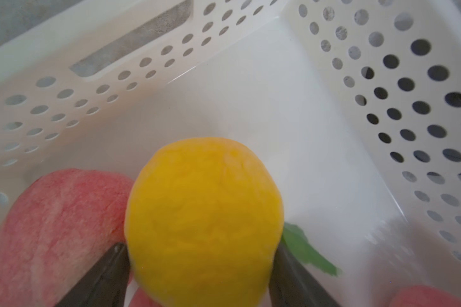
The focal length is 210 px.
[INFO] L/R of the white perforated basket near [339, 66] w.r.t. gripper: right
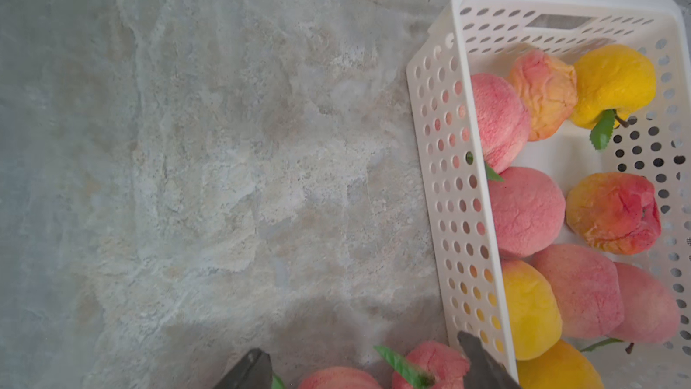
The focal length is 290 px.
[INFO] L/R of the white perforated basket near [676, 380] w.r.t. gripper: right
